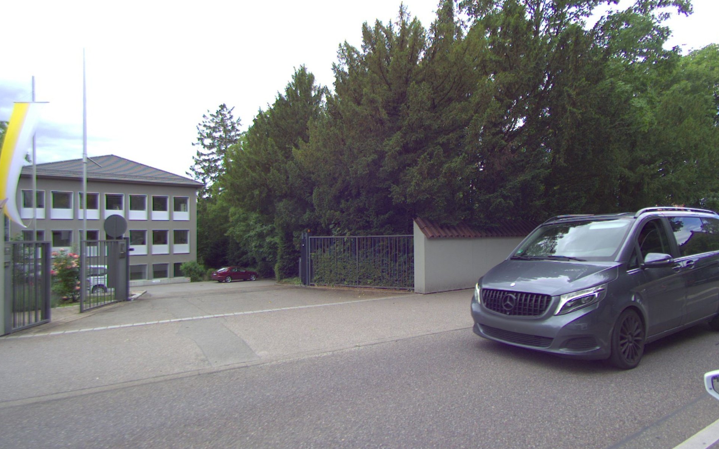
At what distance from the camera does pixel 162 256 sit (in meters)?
40.4

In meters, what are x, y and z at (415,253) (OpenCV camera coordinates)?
(1.53, 0.76, 10.10)

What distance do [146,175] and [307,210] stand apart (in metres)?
33.0

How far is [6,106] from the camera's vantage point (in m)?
11.8

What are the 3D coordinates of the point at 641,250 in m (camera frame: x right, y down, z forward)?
(3.68, 0.33, 4.81)

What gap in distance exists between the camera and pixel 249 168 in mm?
15542

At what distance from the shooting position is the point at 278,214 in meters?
14.7

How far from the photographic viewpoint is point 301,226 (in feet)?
47.5

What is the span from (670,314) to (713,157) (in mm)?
20714

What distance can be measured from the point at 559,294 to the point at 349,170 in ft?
21.3

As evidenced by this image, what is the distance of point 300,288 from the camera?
1080 cm

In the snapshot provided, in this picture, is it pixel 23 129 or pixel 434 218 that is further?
pixel 23 129

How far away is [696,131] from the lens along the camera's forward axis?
1899cm

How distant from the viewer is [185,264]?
36.9m

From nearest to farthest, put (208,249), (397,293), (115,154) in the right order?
(397,293), (115,154), (208,249)

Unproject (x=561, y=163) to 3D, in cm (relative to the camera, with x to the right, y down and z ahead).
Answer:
(651, -190, 1196)

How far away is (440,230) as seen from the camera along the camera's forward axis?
10.3 metres

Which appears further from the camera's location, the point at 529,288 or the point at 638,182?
the point at 638,182

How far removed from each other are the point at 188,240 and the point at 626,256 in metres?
43.6

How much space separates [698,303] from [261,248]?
34.2 metres

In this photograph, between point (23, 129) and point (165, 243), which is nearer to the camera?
point (23, 129)

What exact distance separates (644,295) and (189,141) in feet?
209

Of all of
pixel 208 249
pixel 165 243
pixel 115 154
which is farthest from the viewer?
pixel 208 249
